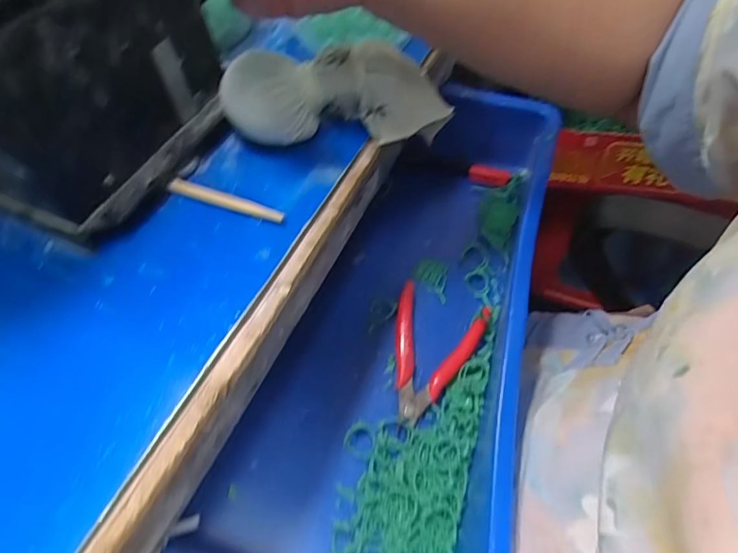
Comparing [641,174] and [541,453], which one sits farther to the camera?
[641,174]

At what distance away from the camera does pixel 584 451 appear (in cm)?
27.2

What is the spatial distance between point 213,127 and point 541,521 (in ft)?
1.034

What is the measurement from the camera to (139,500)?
20.4 cm

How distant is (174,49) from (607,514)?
340 millimetres

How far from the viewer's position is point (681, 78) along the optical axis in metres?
0.280

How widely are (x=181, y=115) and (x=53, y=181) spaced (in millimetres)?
91

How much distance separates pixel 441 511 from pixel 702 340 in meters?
0.209

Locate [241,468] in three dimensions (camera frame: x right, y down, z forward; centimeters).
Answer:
(-9.3, 14.0, 34.7)

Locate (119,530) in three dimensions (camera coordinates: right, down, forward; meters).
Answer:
(-0.104, 0.106, 0.198)

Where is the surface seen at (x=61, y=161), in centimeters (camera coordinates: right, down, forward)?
(-16.2, -6.1, 25.1)

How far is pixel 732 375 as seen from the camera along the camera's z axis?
17.7 centimetres

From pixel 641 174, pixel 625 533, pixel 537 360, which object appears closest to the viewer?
pixel 625 533

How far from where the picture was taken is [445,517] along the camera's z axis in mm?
328

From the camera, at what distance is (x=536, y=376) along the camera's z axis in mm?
360

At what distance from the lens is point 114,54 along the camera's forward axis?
0.253 m

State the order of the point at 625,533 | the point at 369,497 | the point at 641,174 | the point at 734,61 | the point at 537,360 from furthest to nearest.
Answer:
the point at 641,174, the point at 537,360, the point at 369,497, the point at 734,61, the point at 625,533

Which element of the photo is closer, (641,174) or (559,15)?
(559,15)

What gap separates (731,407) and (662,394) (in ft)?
0.101

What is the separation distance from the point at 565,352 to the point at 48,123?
364 millimetres

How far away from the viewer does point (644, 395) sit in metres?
0.214

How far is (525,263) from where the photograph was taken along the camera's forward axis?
1.143 feet

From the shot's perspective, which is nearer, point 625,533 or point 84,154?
point 625,533
